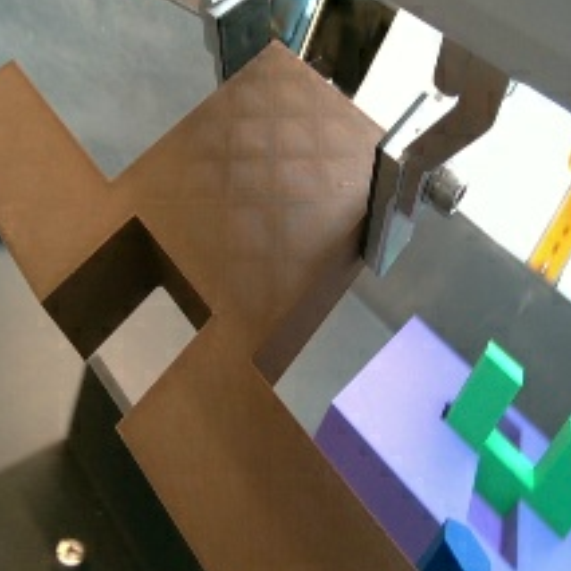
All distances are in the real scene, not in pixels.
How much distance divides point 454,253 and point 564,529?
0.28 metres

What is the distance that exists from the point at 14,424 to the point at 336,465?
191mm

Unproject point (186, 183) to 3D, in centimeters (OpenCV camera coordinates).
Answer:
(-3.0, -2.3, 12.6)

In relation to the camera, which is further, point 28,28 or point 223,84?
point 28,28

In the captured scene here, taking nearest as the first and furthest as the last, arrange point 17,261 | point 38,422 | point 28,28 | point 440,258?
point 17,261, point 38,422, point 28,28, point 440,258

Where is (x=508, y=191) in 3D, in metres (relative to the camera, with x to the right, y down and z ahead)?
(0.699, -0.221, 1.295)

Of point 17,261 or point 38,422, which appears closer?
point 17,261

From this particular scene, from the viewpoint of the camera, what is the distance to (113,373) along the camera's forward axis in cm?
27.8

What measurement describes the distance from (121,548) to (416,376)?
10.28 inches

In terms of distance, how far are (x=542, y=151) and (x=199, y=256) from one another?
57.93 inches

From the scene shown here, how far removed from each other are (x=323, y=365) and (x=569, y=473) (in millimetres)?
208

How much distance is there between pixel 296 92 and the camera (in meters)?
0.14

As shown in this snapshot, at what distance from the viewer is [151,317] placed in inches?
13.18

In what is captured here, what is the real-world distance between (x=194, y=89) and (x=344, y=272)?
43.1 cm

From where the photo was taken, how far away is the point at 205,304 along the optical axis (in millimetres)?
113

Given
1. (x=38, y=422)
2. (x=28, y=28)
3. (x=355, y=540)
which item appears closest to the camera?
(x=355, y=540)

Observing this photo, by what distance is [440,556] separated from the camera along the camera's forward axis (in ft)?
0.55

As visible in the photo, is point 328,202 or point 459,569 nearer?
point 328,202

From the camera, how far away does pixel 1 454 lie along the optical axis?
0.21 meters

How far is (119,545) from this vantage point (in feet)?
0.66

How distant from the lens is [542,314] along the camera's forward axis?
0.49 meters

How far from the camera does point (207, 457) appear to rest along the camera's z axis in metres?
0.10

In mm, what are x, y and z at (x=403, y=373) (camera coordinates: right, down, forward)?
(102, 57, 363)
